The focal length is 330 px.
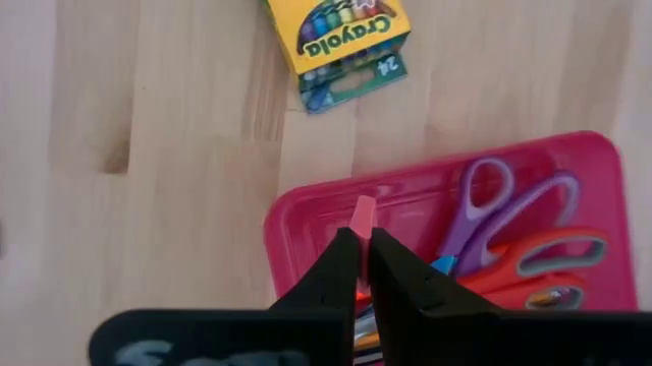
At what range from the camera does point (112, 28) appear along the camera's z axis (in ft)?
0.65

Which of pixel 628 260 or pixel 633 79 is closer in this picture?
pixel 628 260

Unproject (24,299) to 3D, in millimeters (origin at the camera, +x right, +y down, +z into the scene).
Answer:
(-189, 72, 204)

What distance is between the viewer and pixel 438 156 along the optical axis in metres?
0.22

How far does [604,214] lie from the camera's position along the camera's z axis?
20.6cm

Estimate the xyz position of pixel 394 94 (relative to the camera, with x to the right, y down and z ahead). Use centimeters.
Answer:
(4.4, -6.0, 21.8)

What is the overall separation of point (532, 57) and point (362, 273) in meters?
0.22

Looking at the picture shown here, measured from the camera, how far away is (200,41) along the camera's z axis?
20.3 centimetres

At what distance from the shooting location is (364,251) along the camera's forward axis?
0.10m

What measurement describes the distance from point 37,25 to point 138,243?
14.1 centimetres

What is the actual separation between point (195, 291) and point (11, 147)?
0.456 ft

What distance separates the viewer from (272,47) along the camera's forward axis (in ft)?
0.68

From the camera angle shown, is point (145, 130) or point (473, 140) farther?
point (473, 140)

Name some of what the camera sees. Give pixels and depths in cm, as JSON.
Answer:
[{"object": "small pink eraser", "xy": [364, 215], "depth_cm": 11.6}]

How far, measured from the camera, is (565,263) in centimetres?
20.5

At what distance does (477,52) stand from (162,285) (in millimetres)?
259

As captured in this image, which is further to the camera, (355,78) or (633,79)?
(633,79)

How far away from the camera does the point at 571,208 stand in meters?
0.21
